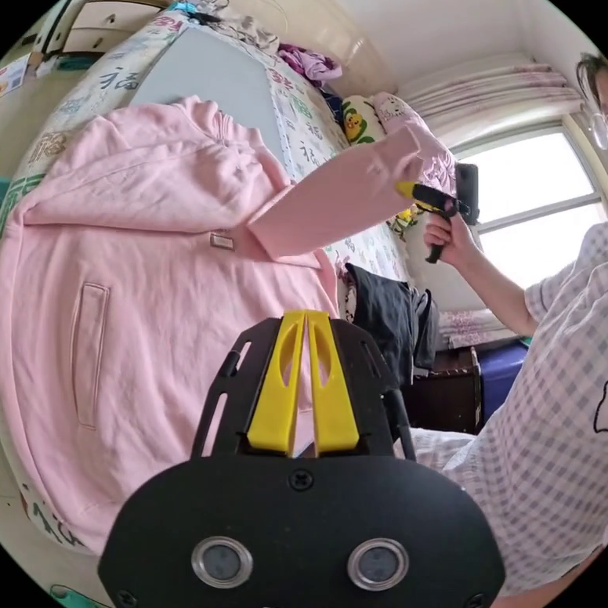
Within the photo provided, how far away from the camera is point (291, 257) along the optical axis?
479mm

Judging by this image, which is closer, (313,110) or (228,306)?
(228,306)

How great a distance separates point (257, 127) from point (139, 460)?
31.69 inches

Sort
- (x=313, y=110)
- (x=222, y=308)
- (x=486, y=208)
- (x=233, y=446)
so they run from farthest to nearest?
(x=486, y=208) > (x=313, y=110) > (x=222, y=308) > (x=233, y=446)

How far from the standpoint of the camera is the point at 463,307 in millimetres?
1396

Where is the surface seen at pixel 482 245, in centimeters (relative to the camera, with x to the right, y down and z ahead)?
(149.6, -49.8, 144.9)

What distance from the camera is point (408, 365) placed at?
75.3 centimetres

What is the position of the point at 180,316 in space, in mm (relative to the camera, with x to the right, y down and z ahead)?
(-175, 17, 284)

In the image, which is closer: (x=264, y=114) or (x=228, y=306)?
(x=228, y=306)

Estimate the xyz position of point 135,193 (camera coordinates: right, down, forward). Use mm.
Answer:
(-247, -163, 241)

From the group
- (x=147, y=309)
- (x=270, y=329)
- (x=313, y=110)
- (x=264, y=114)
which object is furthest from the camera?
(x=313, y=110)

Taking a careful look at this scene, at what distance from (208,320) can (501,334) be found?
1.70 m

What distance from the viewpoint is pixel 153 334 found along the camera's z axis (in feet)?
0.81

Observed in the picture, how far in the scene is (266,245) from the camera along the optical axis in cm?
40.4

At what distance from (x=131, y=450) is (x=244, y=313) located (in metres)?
0.27

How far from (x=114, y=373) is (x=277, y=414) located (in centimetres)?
25.3

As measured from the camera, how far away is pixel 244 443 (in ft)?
0.20

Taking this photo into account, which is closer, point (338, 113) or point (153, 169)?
point (153, 169)

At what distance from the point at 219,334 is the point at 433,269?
1697 millimetres

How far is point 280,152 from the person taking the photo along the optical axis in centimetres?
59.4

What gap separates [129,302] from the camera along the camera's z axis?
0.23 metres

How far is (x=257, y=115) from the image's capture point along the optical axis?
21.53 inches

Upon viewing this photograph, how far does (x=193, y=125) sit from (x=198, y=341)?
43.8cm
